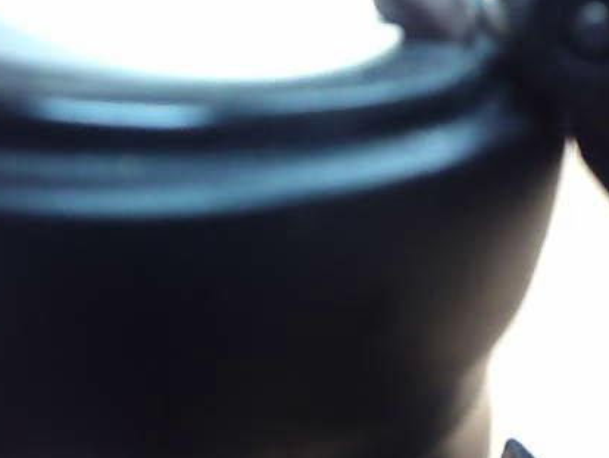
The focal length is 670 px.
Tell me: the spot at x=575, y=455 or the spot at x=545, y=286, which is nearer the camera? The spot at x=575, y=455
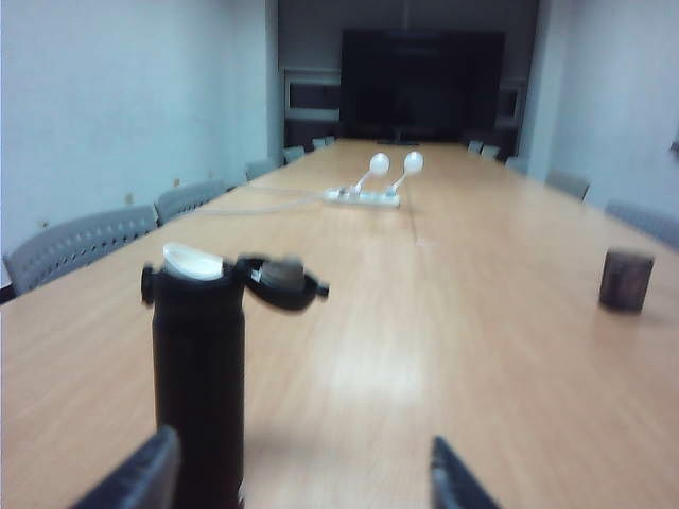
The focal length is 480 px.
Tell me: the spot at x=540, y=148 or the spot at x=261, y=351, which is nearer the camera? The spot at x=261, y=351
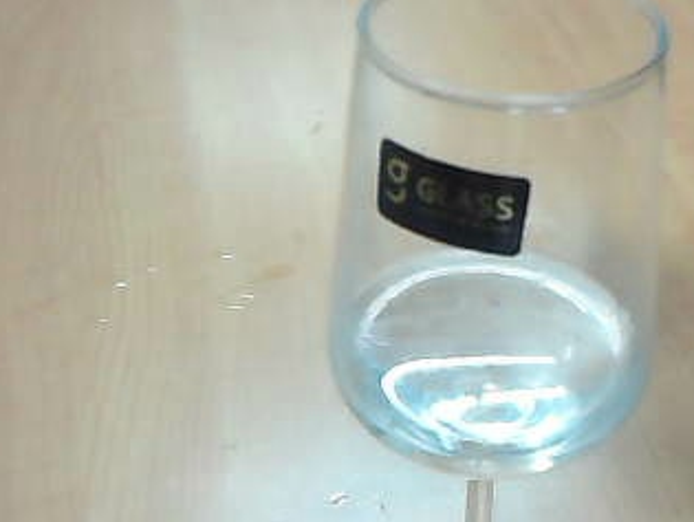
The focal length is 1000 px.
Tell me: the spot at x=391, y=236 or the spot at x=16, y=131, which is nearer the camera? The spot at x=391, y=236
